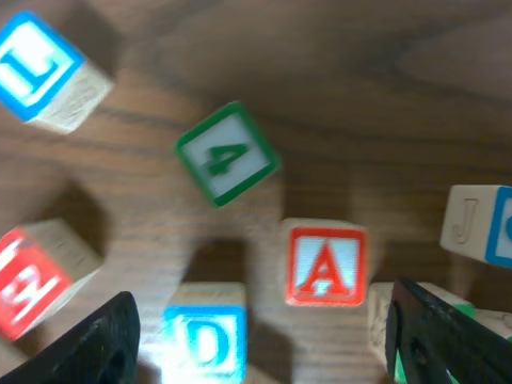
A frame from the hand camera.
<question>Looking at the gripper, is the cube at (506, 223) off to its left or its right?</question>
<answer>Hmm, right.</answer>
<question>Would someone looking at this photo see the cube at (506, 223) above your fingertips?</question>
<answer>Yes.</answer>
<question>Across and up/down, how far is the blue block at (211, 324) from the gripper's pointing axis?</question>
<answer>Move the gripper 1.6 cm to the left and 2.8 cm down.</answer>
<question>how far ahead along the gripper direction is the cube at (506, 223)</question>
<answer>About 4.3 cm along the axis.</answer>
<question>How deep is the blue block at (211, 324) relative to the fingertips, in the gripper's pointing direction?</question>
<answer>About 2.4 cm, forward only.</answer>
